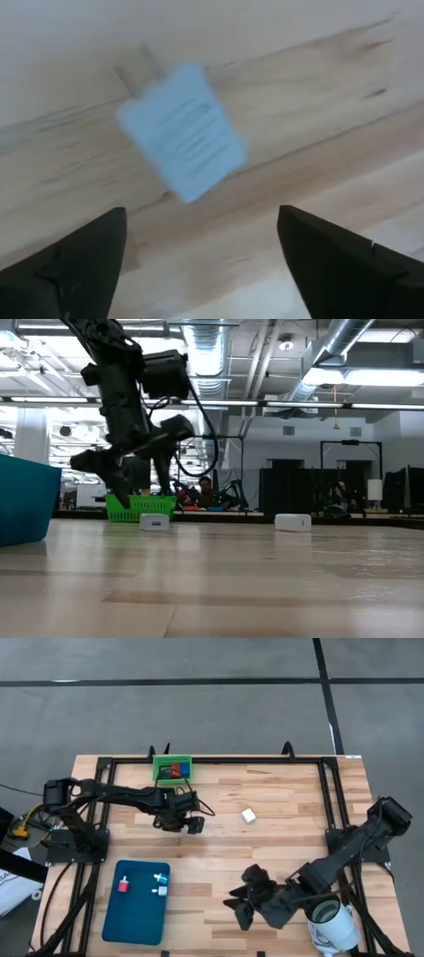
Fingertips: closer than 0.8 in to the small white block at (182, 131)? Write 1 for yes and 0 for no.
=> 0
